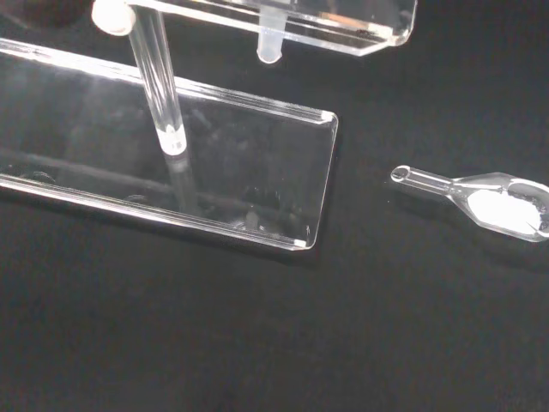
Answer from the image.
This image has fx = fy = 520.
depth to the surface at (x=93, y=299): 29.6 cm
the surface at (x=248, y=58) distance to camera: 36.1 cm
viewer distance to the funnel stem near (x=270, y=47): 21.9 cm
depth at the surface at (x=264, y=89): 35.3 cm
